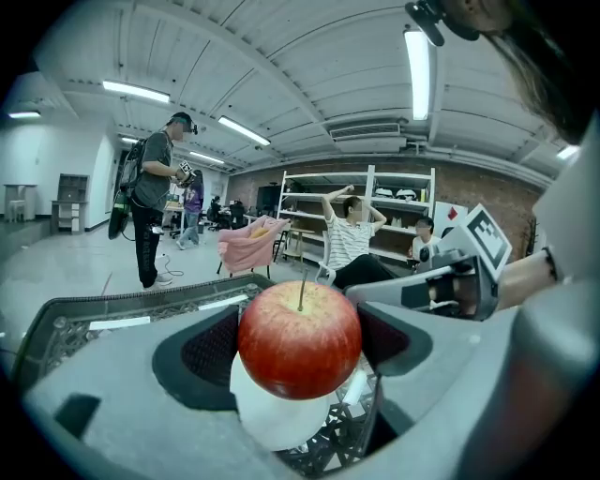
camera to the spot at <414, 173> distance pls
2.25 m
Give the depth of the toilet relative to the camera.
No toilet in this image
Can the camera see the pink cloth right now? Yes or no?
Yes
